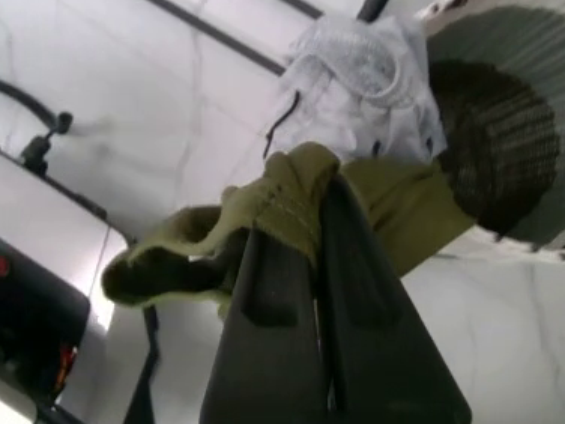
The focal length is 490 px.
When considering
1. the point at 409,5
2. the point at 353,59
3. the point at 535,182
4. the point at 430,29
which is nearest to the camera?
the point at 353,59

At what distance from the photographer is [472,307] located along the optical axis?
951 mm

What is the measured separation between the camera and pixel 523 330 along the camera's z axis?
96.0 cm

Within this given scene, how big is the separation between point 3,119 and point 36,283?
417 millimetres

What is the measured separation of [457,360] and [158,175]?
65.5 centimetres

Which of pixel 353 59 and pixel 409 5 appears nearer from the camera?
pixel 353 59

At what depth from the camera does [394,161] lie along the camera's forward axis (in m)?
0.497

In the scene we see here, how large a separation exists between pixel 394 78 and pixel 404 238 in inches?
5.88

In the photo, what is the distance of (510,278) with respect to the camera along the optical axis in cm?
96.9

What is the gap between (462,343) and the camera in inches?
37.03

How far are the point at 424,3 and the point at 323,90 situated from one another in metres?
0.654

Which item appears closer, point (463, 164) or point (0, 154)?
point (0, 154)

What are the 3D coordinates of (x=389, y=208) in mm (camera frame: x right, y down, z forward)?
(102, -4, 469)

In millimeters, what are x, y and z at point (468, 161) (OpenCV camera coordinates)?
(358, -98, 950)

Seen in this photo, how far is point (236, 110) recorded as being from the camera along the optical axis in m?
0.928

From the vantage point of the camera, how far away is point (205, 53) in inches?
36.68

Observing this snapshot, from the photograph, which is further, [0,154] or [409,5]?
[409,5]

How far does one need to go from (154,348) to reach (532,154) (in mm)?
710

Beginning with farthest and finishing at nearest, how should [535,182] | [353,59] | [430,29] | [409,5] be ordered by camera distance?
[409,5], [535,182], [430,29], [353,59]

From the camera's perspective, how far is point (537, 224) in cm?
74.9

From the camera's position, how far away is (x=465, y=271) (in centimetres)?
95.5

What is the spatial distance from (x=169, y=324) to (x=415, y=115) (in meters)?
0.597

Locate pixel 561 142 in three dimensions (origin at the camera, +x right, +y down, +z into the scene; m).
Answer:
(0.471, -0.119, 0.833)
